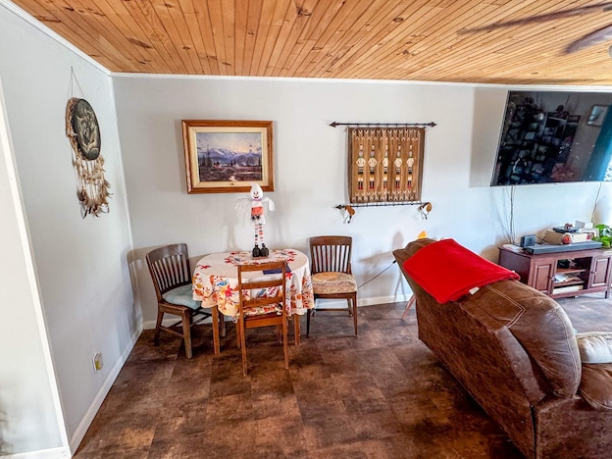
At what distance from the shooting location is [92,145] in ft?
7.95

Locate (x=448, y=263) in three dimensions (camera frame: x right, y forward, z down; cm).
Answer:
(86, 197, 20)

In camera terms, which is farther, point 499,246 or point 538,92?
point 499,246

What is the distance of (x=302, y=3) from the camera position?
162 cm

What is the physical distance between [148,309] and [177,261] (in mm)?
619

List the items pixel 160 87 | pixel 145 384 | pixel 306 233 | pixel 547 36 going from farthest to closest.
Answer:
1. pixel 306 233
2. pixel 160 87
3. pixel 145 384
4. pixel 547 36

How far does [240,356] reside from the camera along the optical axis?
2.87m

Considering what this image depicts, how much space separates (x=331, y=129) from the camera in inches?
132

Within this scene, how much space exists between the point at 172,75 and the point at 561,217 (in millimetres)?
4785

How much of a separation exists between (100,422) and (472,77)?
14.0 feet

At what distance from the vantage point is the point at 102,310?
2.46 meters

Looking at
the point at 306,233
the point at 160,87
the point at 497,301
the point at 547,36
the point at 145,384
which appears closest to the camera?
the point at 497,301

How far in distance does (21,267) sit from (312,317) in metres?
2.56

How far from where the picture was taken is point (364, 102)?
337 cm

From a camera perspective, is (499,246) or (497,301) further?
(499,246)

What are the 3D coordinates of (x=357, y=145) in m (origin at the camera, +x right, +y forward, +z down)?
(0.53, 3.39, -0.86)

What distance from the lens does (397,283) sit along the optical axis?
3.89m

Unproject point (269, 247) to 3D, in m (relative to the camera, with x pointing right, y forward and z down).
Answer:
(-0.39, 3.48, 0.19)

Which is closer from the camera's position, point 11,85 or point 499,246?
point 11,85

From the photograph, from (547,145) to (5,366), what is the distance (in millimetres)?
4745

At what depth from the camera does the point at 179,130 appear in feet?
10.1

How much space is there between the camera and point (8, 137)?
1.55m

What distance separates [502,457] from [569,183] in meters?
3.57
